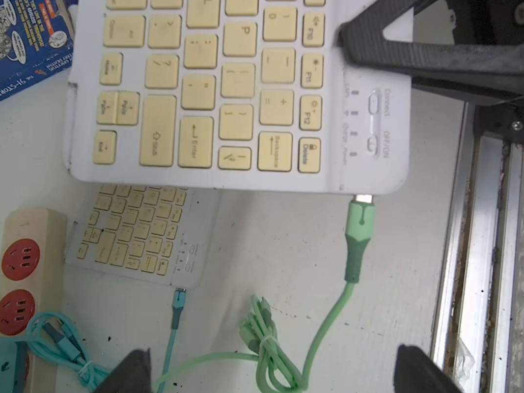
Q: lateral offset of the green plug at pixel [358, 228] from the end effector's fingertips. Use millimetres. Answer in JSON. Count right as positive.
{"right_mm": 32}
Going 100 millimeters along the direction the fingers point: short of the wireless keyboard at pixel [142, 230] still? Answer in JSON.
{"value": true}
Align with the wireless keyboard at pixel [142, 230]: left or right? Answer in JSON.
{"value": "left"}
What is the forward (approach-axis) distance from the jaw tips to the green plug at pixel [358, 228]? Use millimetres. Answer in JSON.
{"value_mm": 45}
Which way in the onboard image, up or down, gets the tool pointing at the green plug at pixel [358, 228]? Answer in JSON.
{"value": "up"}
